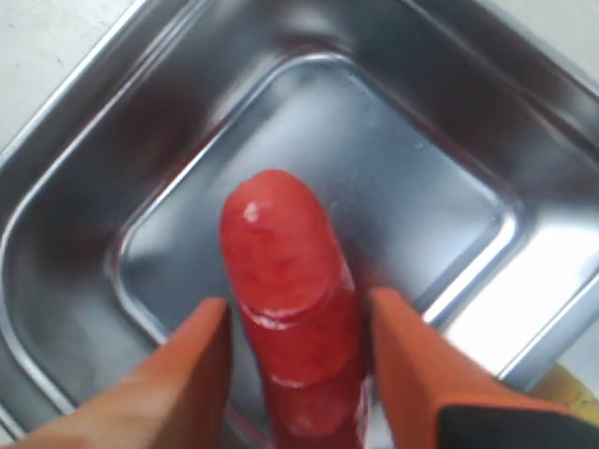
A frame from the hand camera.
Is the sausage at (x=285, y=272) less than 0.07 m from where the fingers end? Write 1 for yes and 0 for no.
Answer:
1
